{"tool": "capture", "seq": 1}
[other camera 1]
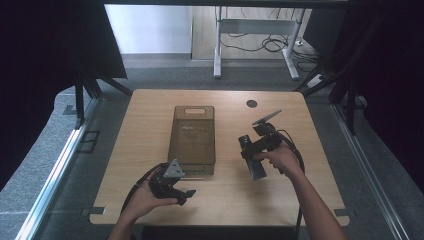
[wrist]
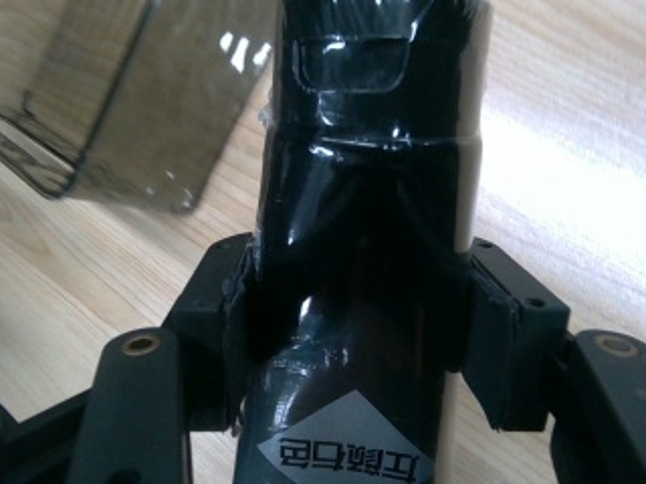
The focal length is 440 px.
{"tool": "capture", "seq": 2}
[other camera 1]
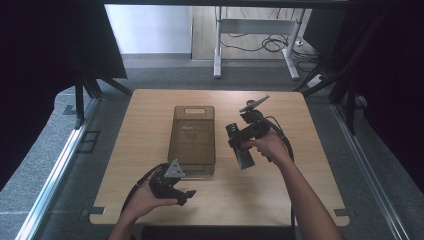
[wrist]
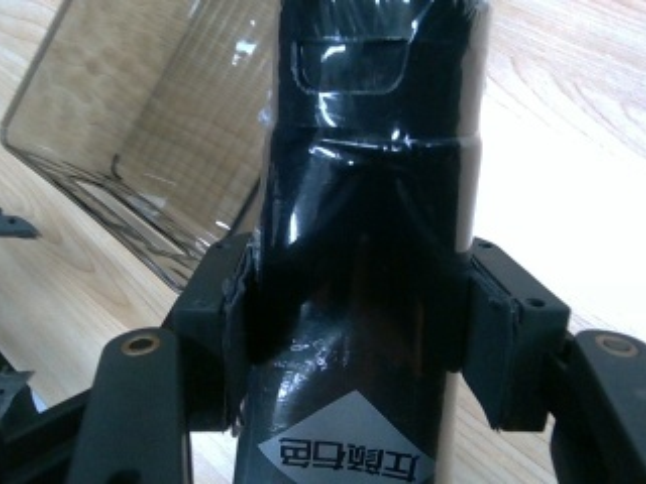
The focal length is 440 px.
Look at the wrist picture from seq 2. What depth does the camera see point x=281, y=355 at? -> approximately 8.0 cm
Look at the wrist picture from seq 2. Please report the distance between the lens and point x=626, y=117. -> approximately 19.8 cm
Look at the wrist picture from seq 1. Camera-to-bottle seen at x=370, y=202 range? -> approximately 7.3 cm
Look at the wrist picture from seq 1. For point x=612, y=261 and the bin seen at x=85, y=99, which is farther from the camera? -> the bin seen at x=85, y=99
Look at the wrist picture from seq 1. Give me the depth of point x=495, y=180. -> approximately 17.7 cm
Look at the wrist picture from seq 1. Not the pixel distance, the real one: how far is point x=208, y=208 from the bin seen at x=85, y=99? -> approximately 10.9 cm
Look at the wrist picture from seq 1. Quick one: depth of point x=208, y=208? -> approximately 22.1 cm
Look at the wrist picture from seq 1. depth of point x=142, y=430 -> approximately 5.1 cm
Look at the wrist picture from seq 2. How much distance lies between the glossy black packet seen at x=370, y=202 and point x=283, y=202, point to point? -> approximately 1.5 cm
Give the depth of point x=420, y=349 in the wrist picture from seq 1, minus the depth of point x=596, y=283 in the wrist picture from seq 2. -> -11.9 cm
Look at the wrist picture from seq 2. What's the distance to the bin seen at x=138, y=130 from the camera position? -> approximately 29.1 cm
